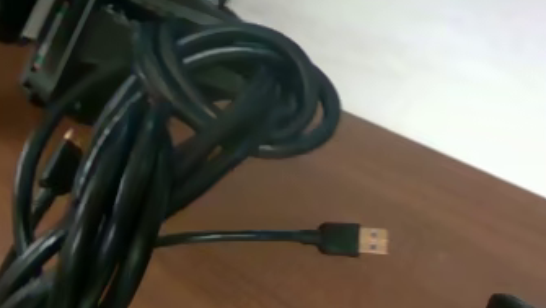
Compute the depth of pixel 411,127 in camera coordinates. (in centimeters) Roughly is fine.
83
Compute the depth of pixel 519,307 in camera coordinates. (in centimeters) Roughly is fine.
9
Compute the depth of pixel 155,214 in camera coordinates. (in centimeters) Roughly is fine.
12
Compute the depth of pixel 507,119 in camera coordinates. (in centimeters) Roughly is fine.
74
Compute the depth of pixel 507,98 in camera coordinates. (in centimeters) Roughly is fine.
72
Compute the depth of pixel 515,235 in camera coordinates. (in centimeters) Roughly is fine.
70
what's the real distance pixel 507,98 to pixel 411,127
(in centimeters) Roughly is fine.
15
